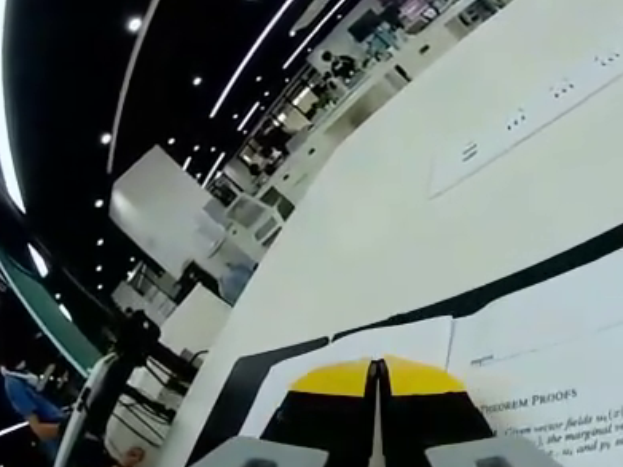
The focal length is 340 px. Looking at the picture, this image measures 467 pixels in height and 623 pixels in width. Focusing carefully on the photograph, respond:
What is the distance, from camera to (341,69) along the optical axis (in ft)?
16.003

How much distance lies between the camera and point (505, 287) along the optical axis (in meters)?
0.124

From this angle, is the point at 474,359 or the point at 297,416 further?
the point at 474,359

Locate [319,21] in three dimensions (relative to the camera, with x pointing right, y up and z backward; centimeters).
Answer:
(0.1, 373.3, -513.8)

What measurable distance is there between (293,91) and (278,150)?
1041mm

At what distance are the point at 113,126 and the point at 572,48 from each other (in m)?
4.290

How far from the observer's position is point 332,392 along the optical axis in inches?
3.39

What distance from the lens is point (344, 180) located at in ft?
1.811

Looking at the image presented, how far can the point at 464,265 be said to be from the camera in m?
0.160

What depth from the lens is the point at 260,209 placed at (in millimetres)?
3200

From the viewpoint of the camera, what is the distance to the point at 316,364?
216mm

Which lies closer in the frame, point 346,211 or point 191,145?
point 346,211

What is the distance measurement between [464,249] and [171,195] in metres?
4.811

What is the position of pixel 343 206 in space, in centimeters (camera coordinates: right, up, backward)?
(4.2, 3.6, -44.4)

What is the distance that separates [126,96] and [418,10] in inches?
157.57

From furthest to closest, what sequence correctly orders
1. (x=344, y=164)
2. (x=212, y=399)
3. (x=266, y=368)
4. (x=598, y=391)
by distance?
(x=344, y=164)
(x=212, y=399)
(x=266, y=368)
(x=598, y=391)

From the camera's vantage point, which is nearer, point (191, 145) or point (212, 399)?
point (212, 399)

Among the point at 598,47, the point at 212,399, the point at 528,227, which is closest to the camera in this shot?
the point at 528,227

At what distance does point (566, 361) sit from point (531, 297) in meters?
0.030

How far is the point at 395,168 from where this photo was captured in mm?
373

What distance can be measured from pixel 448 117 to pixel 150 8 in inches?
119.14

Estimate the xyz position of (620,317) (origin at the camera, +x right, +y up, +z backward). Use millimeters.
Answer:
(85, -26, -63)

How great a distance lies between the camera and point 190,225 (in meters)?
4.365
